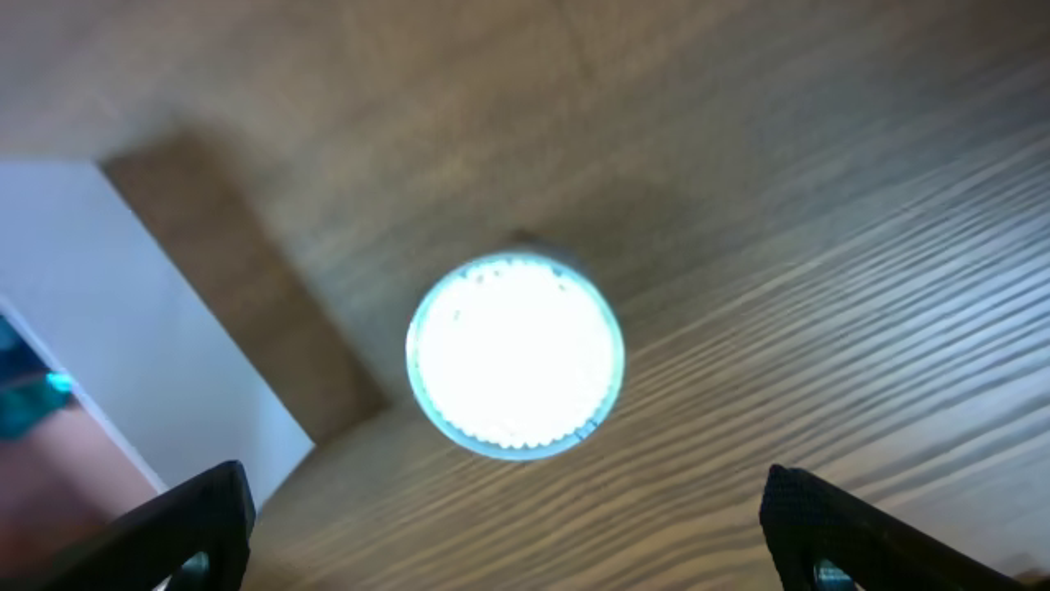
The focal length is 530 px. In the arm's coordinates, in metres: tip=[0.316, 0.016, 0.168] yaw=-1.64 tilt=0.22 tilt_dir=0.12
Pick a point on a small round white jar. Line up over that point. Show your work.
Small round white jar: at (515, 353)
Spot straight below the gripper: (532, 331)
Error right in the picture: about -0.006 m
Error up in the picture: about -0.008 m
Picture right, in the arm's axes = (cos(yaw), sin(yaw)) = (cos(-1.64), sin(-1.64)) = (-0.069, -0.998)
Picture up, in the arm's axes = (-sin(yaw), cos(yaw)) = (0.998, -0.069)
Move = error right * picture right + error up * picture up = -0.006 * (-0.069, -0.998) + (-0.008) * (0.998, -0.069) = (-0.008, 0.007) m
Goal = tip + move = (0.316, 0.016) + (-0.008, 0.007) = (0.308, 0.023) m
Length of the move = sqrt((-0.008)^2 + 0.007^2) = 0.011 m
Already lined up (within 0.02 m)? 0.011 < 0.02, so yes
